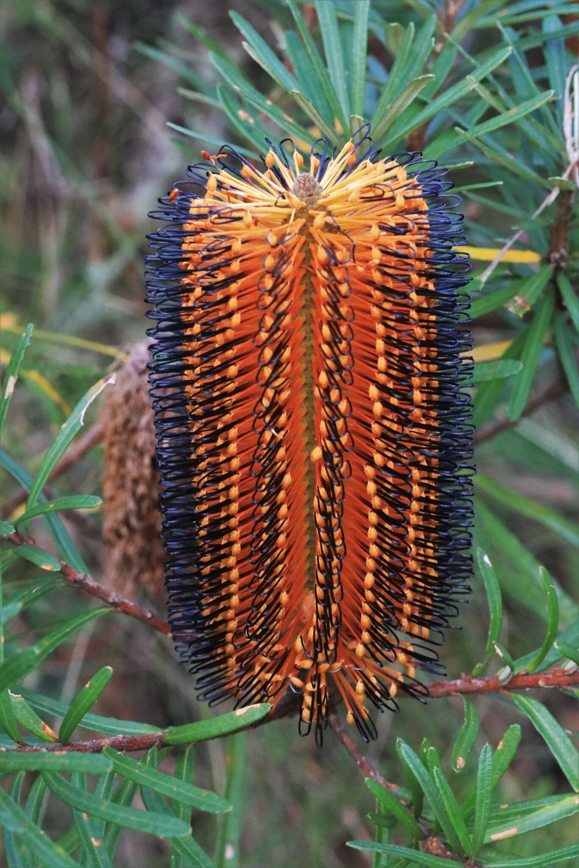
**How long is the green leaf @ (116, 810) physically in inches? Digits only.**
1.5

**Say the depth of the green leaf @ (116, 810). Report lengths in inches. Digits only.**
11.7

